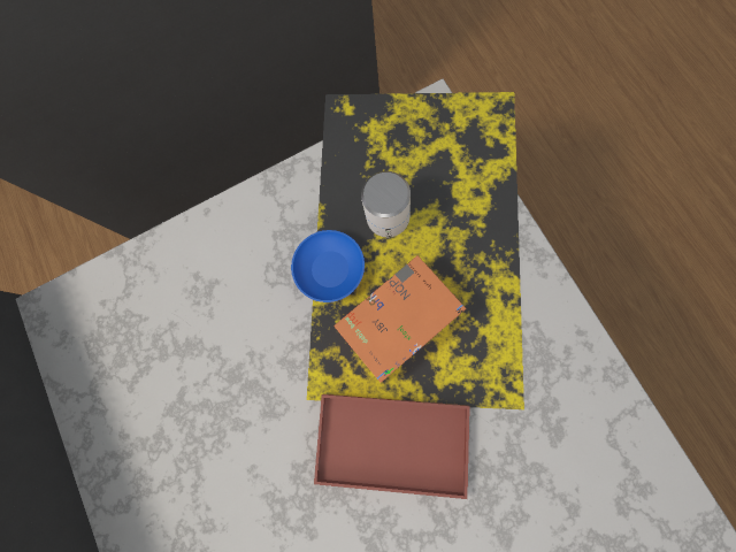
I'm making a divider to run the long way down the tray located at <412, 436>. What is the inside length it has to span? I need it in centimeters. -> 22.0 cm
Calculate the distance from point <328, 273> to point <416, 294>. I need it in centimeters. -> 16.6 cm
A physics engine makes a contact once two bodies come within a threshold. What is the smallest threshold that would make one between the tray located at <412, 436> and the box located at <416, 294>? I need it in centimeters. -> 2.7 cm
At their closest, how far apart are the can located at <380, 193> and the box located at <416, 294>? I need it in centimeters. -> 6.0 cm
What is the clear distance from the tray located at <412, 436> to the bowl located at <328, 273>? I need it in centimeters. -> 14.5 cm
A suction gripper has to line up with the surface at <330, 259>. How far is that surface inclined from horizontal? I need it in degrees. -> 0 degrees
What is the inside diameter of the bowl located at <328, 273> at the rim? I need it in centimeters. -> 11.5 cm
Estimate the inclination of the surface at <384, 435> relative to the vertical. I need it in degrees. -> 90 degrees
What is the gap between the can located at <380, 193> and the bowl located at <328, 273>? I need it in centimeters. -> 3.7 cm
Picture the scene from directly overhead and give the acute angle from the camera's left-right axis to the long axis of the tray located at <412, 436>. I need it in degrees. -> 4 degrees
